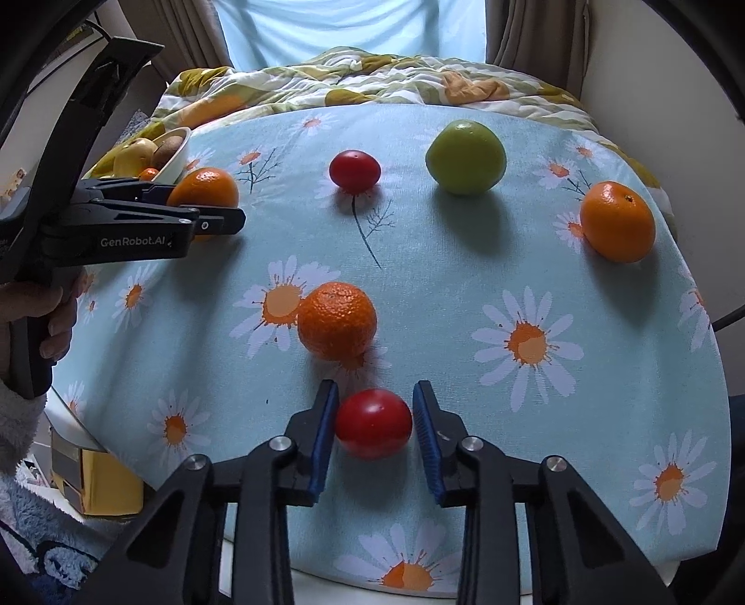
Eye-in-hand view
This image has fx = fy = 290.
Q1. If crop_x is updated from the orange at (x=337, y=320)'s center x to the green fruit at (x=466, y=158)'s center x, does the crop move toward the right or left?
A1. right

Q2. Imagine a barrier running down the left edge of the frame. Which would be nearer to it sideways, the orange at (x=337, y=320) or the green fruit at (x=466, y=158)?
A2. the orange

